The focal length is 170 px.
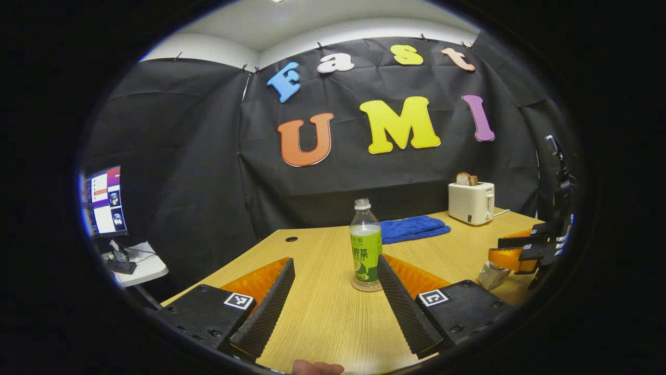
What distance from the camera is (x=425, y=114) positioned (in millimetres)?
622

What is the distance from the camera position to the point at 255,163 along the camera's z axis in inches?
31.33

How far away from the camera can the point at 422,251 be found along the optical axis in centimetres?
37.5

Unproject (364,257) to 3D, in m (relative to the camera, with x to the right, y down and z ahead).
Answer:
(0.055, 0.133, 0.273)

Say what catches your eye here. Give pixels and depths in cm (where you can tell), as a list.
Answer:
- clear water bottle (365, 244)
- round coaster (366, 288): 27.0 cm
- monitor (103, 201)
- small side table (140, 265)

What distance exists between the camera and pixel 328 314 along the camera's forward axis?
0.212 m

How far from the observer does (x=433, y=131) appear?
2.047 ft

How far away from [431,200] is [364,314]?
62.7cm

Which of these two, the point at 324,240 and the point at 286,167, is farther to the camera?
the point at 286,167

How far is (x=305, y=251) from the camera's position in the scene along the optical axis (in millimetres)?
499

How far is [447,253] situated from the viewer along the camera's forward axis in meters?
0.326

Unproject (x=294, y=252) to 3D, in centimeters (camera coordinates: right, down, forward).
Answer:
(-12.8, 22.7, 49.6)

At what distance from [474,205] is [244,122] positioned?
122.1 centimetres

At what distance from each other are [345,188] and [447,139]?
558 millimetres

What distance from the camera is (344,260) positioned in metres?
0.419

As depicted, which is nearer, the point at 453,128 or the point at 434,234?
the point at 434,234

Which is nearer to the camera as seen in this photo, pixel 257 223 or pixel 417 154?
pixel 417 154

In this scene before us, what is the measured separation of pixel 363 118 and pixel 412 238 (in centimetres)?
60.8
